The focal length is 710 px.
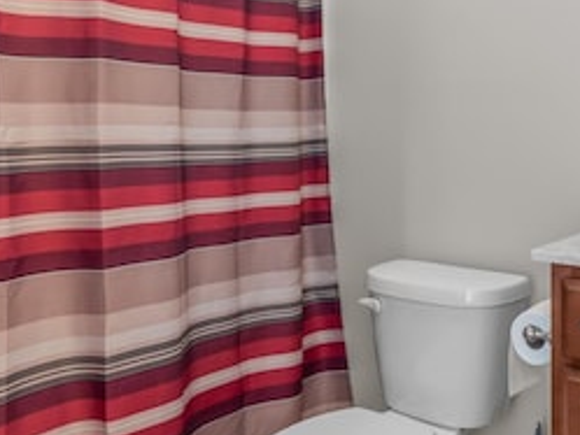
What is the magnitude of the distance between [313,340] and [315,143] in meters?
0.58

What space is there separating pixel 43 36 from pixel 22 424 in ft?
2.60

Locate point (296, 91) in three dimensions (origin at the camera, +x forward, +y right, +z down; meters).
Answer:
(2.05, 0.03, -0.36)

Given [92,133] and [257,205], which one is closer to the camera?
[92,133]

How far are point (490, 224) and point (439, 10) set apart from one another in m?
0.62

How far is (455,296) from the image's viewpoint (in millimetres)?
1714

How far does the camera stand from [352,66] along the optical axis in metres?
2.14

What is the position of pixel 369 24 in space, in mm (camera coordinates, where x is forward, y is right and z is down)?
(2084, 234, -579)

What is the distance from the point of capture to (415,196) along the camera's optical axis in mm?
2037

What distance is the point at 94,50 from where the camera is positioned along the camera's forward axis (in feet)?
5.43

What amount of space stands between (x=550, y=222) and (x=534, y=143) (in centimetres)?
21

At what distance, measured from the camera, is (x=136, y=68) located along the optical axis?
1713 mm

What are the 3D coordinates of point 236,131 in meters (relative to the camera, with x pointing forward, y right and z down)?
(1.94, -0.13, -0.23)

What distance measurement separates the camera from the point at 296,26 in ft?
6.68

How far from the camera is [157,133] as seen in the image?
176cm

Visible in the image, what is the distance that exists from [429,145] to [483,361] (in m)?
0.61

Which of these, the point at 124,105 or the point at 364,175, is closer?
the point at 124,105

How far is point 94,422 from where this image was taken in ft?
5.81

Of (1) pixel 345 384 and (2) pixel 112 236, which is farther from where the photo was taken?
(1) pixel 345 384

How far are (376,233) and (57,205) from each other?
2.90 ft

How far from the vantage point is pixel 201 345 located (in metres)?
1.94
